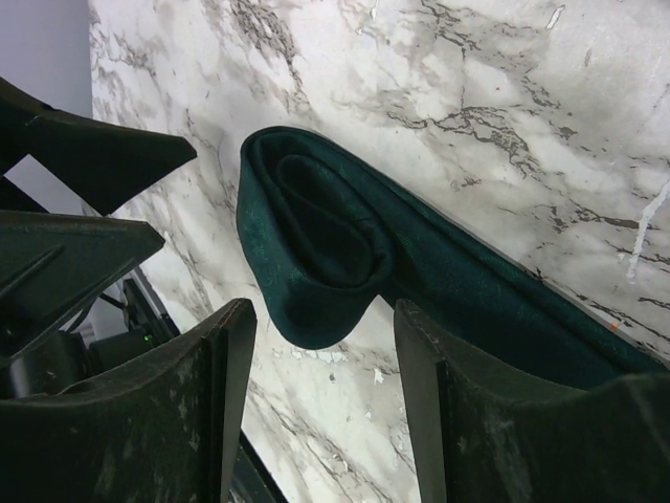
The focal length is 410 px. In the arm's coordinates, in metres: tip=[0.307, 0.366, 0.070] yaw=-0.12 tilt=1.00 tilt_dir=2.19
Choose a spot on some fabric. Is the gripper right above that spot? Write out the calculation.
Fabric: pixel (336, 236)
Spot straight below the gripper: (322, 308)
Offset right in the image ≈ -0.016 m (as if seen from straight overhead; perspective puts the point's pixel right of the landing spot)
Offset up in the image ≈ 0.021 m
Image right, in the arm's axes = (cos(yaw), sin(yaw)) = (cos(-0.12), sin(-0.12)) = (0.993, -0.120)
Image up, in the arm's axes = (-sin(yaw), cos(yaw)) = (0.120, 0.993)
Move = offset right × image right + offset up × image up = -0.016 × (0.993, -0.120) + 0.021 × (0.120, 0.993) = (-0.013, 0.023) m
Target = tip + move = (0.307, 0.366) + (-0.013, 0.023) = (0.294, 0.389) m
Length of the move = √((-0.013)² + 0.023²) = 0.026 m
Lined up (within 0.02 m)? 0.026 ≥ 0.02, so no
